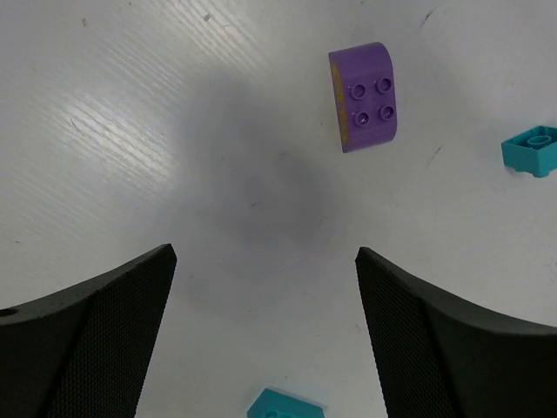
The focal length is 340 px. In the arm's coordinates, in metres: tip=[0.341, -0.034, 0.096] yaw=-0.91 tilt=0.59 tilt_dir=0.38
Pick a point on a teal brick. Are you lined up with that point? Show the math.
Teal brick: pixel (533, 149)
Where the gripper would land: (247, 198)
Offset right in the picture ≈ 0.184 m
Offset up in the picture ≈ 0.035 m
Picture right, in the arm's axes = (cos(yaw), sin(yaw)) = (cos(-0.91), sin(-0.91)) = (0.614, -0.790)
Picture up, in the arm's axes = (-sin(yaw), cos(yaw)) = (0.790, 0.614)
Move = offset right × picture right + offset up × picture up = 0.184 × (0.614, -0.790) + 0.035 × (0.790, 0.614) = (0.141, -0.124) m
New position = tip + move = (0.341, -0.034) + (0.141, -0.124) = (0.482, -0.158) m
Length of the move = √(0.141² + (-0.124)²) = 0.188 m
Lined up (within 0.02 m)? 0.188 ≥ 0.02, so no
